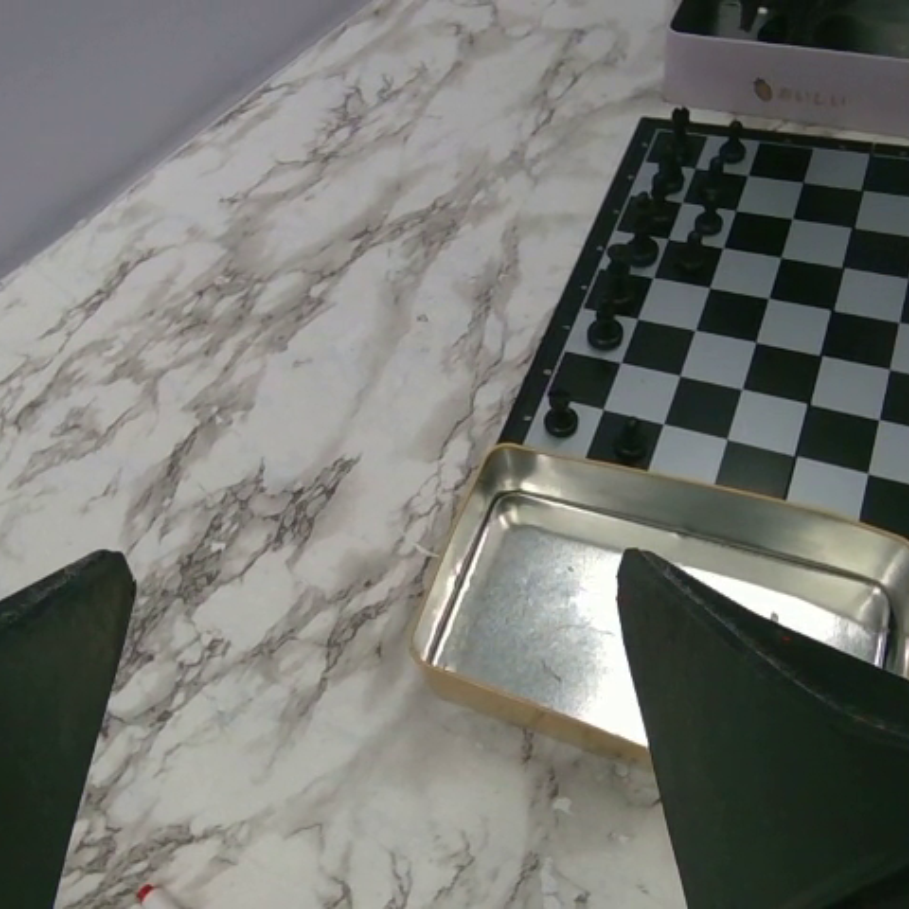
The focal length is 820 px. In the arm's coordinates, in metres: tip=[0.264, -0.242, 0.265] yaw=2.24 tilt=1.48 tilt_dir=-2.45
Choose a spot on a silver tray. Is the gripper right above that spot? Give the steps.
Silver tray: pixel (517, 629)
Going straight down, the gripper lands at: (503, 832)
Gap right in the picture ≈ 0.012 m
Gap up in the picture ≈ 0.088 m
Picture right, in the arm's axes = (cos(yaw), sin(yaw)) = (cos(2.24), sin(2.24)) = (-0.620, 0.784)
Picture up, in the arm's axes = (-sin(yaw), cos(yaw)) = (-0.784, -0.620)
Move = gap right × picture right + gap up × picture up = 0.012 × (-0.620, 0.784) + 0.088 × (-0.784, -0.620) = (-0.076, -0.045) m
New position = tip + move = (0.264, -0.242) + (-0.076, -0.045) = (0.188, -0.287) m
Length of the move = √((-0.076)² + (-0.045)²) = 0.088 m
Lined up (within 0.02 m)? 0.088 ≥ 0.02, so no
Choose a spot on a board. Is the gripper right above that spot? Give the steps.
Board: pixel (796, 377)
Going straight down, the gripper lands at: (503, 832)
Gap right in the picture ≈ 0.166 m
Gap up in the picture ≈ 0.203 m
Picture right, in the arm's axes = (cos(yaw), sin(yaw)) = (cos(2.24), sin(2.24)) = (-0.620, 0.784)
Picture up, in the arm's axes = (-sin(yaw), cos(yaw)) = (-0.784, -0.620)
Move = gap right × picture right + gap up × picture up = 0.166 × (-0.620, 0.784) + 0.203 × (-0.784, -0.620) = (-0.262, 0.004) m
New position = tip + move = (0.264, -0.242) + (-0.262, 0.004) = (0.002, -0.238) m
Length of the move = √((-0.262)² + 0.004²) = 0.262 m
Lined up (within 0.02 m)? 0.262 ≥ 0.02, so no
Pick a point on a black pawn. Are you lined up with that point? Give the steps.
Black pawn: pixel (561, 417)
Going straight down, the gripper lands at: (503, 832)
Gap right in the picture ≈ 0.046 m
Gap up in the picture ≈ 0.192 m
Picture right, in the arm's axes = (cos(yaw), sin(yaw)) = (cos(2.24), sin(2.24)) = (-0.620, 0.784)
Picture up, in the arm's axes = (-sin(yaw), cos(yaw)) = (-0.784, -0.620)
Move = gap right × picture right + gap up × picture up = 0.046 × (-0.620, 0.784) + 0.192 × (-0.784, -0.620) = (-0.179, -0.083) m
New position = tip + move = (0.264, -0.242) + (-0.179, -0.083) = (0.085, -0.325) m
Length of the move = √((-0.179)² + (-0.083)²) = 0.197 m
Lined up (within 0.02 m)? 0.197 ≥ 0.02, so no
